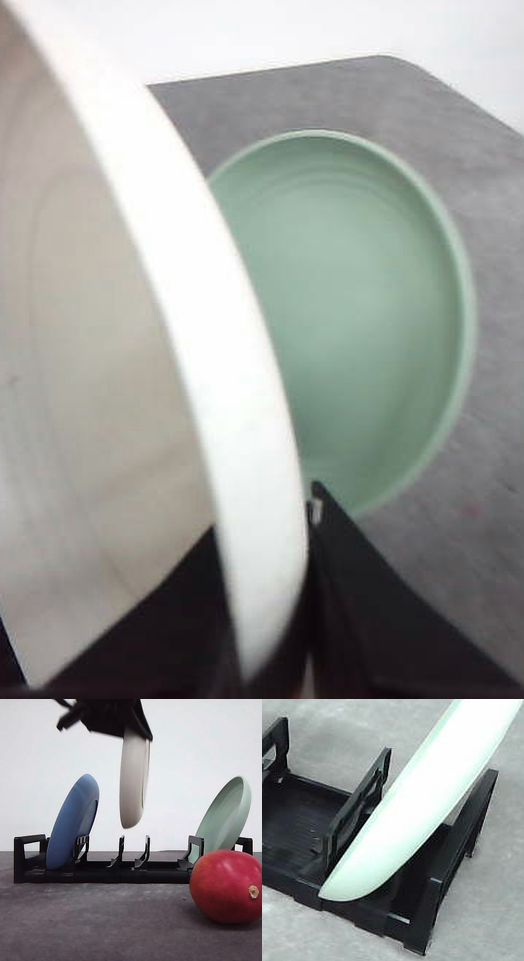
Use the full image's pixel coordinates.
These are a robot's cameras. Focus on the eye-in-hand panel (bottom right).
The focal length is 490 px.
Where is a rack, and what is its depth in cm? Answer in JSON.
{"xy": [273, 814], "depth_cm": 42.3}
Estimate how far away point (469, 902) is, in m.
0.374
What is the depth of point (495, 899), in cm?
37.6
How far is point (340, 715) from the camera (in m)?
0.528
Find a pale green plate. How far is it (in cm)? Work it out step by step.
Pixel: (436, 783)
Edge pixels: (409, 759), (462, 797)
Apparent size = sqrt((462 - 409)**2 + (797 - 759)**2) = 65 px
Physical size ~ 3.2 cm
Distance = focal length * physical size / apparent size = 490 * 3.2 / 65 = 24.1 cm
